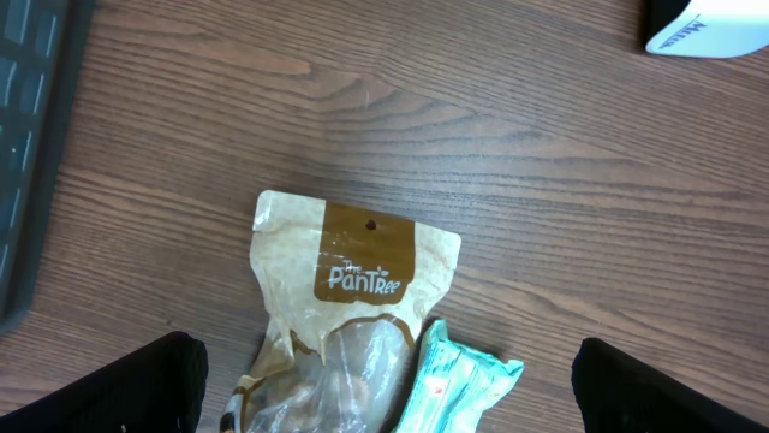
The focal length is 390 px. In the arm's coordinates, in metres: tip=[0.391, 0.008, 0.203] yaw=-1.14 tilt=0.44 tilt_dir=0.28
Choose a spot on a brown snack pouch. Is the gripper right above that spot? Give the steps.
Brown snack pouch: at (353, 266)
Spot straight below the gripper: (365, 264)
Offset right in the image ≈ -0.008 m
Offset up in the image ≈ -0.001 m
Image right, in the arm's axes = (cos(yaw), sin(yaw)) = (cos(-1.14), sin(-1.14)) = (0.418, -0.909)
Image up, in the arm's axes = (-sin(yaw), cos(yaw)) = (0.909, 0.418)
Move = offset right * image right + offset up * image up = -0.008 * (0.418, -0.909) + (-0.001) * (0.909, 0.418) = (-0.004, 0.007) m
Goal = tip + move = (0.391, 0.008) + (-0.004, 0.007) = (0.387, 0.015) m
Length of the move = sqrt((-0.004)^2 + 0.007^2) = 0.008 m
Lined up (within 0.02 m)? 0.008 < 0.02, so yes
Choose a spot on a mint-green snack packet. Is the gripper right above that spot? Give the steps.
Mint-green snack packet: at (465, 379)
Spot straight below the gripper: (365, 264)
Offset right in the image ≈ 0.071 m
Offset up in the image ≈ -0.082 m
Image right, in the arm's axes = (cos(yaw), sin(yaw)) = (cos(-1.14), sin(-1.14)) = (0.418, -0.909)
Image up, in the arm's axes = (-sin(yaw), cos(yaw)) = (0.909, 0.418)
Move = offset right * image right + offset up * image up = 0.071 * (0.418, -0.909) + (-0.082) * (0.909, 0.418) = (-0.045, -0.099) m
Goal = tip + move = (0.391, 0.008) + (-0.045, -0.099) = (0.346, -0.091) m
Length of the move = sqrt((-0.045)^2 + (-0.099)^2) = 0.109 m
Lined up (within 0.02 m)? 0.109 >= 0.02, so no
